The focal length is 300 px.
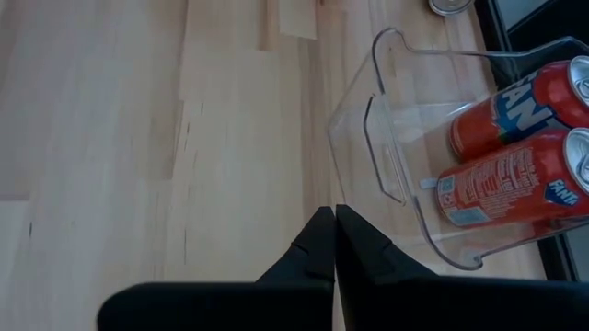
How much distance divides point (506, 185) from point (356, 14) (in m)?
0.25

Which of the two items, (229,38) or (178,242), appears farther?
(229,38)

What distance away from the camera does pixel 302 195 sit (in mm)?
274

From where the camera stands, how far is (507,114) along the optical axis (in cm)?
26.2

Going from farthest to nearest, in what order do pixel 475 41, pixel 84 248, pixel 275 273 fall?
pixel 475 41, pixel 84 248, pixel 275 273

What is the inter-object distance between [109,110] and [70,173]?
58mm

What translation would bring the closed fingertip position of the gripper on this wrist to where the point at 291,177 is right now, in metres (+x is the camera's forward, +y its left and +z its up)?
(0.167, 0.016, 0.009)

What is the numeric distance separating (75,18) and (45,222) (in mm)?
177

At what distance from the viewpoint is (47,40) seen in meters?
0.25

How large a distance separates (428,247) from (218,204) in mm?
207

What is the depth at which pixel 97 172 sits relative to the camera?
0.759 ft

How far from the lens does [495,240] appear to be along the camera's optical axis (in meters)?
0.32

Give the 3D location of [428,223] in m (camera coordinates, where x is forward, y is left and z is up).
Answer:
(0.303, -0.133, -0.057)

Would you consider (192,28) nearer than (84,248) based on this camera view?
No

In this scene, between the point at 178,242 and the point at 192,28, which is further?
the point at 192,28

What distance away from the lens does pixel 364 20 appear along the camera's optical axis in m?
0.36

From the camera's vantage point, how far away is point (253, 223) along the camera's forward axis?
0.834 ft

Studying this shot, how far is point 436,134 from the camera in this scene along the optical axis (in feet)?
1.12

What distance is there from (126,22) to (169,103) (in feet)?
0.29

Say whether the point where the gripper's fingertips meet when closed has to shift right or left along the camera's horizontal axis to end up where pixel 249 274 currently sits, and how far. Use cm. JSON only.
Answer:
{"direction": "left", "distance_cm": 4.9}

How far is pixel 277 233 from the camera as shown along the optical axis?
0.26 meters

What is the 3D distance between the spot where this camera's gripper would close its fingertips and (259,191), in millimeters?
161

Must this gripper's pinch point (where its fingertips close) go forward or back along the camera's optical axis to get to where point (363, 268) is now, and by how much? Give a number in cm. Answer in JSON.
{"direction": "back", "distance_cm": 4.4}

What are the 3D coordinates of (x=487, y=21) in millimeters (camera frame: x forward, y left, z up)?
(411, -264, 203)

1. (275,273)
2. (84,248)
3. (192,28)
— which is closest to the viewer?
(275,273)

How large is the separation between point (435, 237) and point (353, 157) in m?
0.12

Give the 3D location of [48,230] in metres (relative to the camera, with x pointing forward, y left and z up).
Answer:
(0.212, 0.179, -0.045)
